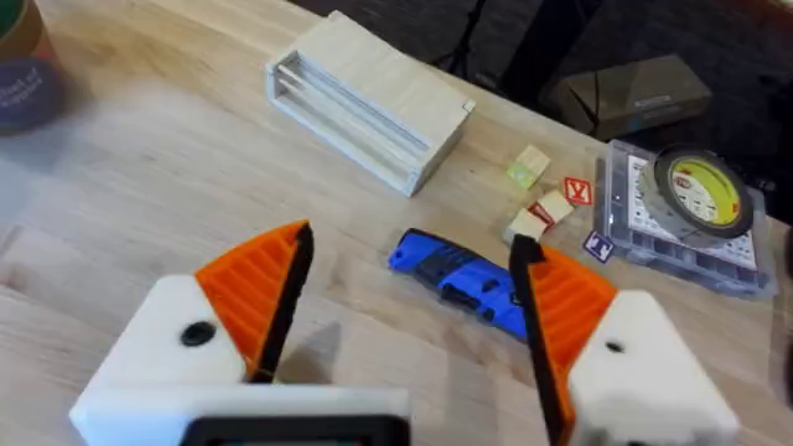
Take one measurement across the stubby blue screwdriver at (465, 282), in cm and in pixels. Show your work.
Physical size ≈ 4.9 cm
Endpoints: (454, 304), (481, 256)
Size in the image = sqrt((481 - 454)^2 + (304 - 256)^2) = 55 px
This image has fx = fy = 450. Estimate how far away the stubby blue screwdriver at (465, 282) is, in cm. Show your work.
Depth = focal length * physical size / size in the image = 450 * 4.9 / 55 = 40.1 cm
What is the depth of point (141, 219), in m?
0.395
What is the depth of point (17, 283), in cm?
35.2
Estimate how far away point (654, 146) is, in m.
1.863
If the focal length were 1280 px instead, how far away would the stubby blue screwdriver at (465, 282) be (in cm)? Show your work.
Depth = focal length * physical size / size in the image = 1280 * 4.9 / 55 = 114.0 cm
